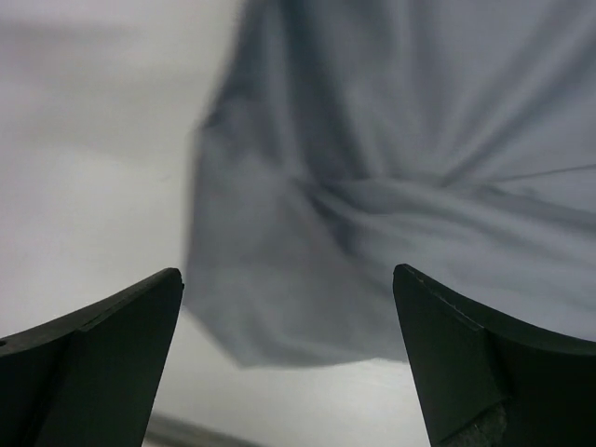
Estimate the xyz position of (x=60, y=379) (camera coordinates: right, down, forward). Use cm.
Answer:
(-4.9, 3.1, 7.4)

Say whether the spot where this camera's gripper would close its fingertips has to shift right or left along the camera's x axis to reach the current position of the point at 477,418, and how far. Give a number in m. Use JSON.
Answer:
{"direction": "right", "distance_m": 0.044}

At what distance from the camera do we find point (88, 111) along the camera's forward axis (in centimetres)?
32.9

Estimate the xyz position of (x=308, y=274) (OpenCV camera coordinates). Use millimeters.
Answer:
(7, 40, 307)

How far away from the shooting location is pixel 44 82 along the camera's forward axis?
0.333 meters

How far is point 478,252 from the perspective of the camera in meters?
0.284

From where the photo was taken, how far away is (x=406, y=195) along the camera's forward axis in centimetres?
28.9

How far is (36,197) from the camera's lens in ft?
1.127

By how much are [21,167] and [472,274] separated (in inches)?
16.23

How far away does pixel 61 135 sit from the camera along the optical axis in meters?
0.335

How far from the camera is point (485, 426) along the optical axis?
3.01 inches

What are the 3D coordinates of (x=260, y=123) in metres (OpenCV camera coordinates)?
(-0.033, -0.085, 0.303)

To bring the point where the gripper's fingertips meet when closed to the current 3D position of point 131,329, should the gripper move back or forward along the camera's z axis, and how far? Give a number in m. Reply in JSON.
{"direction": "back", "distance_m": 0.045}

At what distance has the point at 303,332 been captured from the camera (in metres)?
0.312

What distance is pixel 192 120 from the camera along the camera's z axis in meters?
0.313

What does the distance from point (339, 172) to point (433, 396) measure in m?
0.208

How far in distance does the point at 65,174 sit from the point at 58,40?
4.72 inches

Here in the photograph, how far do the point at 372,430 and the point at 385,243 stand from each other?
16.0cm

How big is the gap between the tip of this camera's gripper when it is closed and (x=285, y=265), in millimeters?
161

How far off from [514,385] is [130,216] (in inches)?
12.89

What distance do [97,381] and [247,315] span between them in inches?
9.26

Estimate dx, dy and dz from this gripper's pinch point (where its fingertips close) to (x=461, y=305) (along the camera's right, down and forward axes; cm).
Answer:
(4.8, 0.2, -5.2)
